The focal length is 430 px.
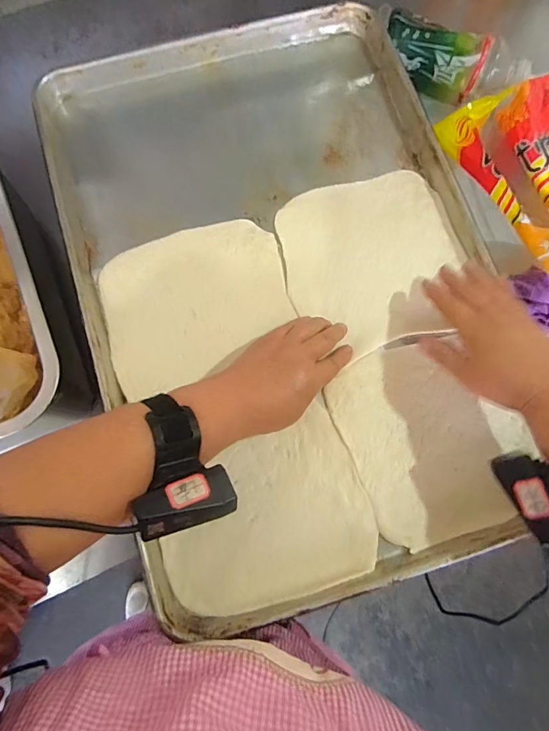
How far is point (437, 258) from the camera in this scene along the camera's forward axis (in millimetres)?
459

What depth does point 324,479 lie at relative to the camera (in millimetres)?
410

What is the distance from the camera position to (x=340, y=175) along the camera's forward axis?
1.597 ft

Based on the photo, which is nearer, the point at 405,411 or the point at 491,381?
the point at 491,381

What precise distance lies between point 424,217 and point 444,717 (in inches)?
53.95

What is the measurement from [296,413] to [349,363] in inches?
3.62

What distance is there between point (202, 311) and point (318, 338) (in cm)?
12.7

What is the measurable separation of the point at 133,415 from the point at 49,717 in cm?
17.6

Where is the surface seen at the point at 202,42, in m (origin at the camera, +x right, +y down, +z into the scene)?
(-0.083, -0.372, 0.501)

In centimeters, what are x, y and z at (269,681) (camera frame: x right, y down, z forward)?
(-0.3, 19.3, 25.9)

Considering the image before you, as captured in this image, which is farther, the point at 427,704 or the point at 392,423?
the point at 427,704

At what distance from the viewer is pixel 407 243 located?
0.462 meters

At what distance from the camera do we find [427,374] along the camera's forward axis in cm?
43.4

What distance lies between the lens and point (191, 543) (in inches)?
15.44

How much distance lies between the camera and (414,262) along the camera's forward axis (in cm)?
45.7

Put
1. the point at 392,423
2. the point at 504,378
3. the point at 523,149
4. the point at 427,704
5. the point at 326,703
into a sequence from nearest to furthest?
the point at 326,703
the point at 504,378
the point at 392,423
the point at 523,149
the point at 427,704

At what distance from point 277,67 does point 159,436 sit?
46.3cm

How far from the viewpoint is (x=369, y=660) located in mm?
1180

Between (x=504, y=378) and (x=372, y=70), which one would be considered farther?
(x=372, y=70)

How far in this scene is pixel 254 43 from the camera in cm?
50.9

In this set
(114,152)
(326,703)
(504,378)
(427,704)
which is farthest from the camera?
(427,704)

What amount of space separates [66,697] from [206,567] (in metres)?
0.159

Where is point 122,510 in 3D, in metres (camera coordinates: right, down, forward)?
(-0.104, 0.099, 0.292)
